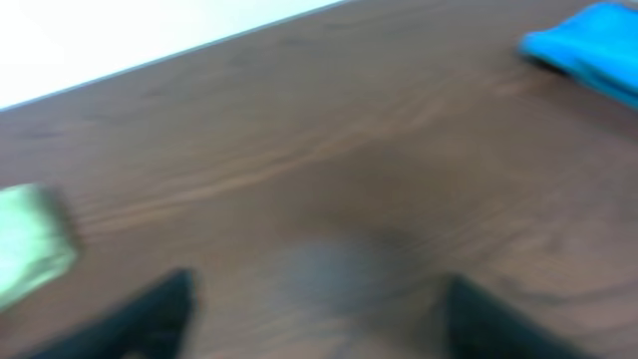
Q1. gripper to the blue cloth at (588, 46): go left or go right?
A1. Right

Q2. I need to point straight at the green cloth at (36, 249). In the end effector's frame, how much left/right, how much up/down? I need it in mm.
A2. 285 mm to the left, 130 mm down

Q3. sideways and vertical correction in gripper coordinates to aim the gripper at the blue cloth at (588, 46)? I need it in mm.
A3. 295 mm to the right, 57 mm up

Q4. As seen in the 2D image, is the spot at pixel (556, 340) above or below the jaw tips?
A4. Below

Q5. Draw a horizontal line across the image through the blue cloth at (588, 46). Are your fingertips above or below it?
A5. Below

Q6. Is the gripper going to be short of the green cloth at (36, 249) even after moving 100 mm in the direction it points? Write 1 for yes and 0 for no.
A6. 1

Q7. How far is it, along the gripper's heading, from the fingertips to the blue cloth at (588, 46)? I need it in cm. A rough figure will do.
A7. 31 cm

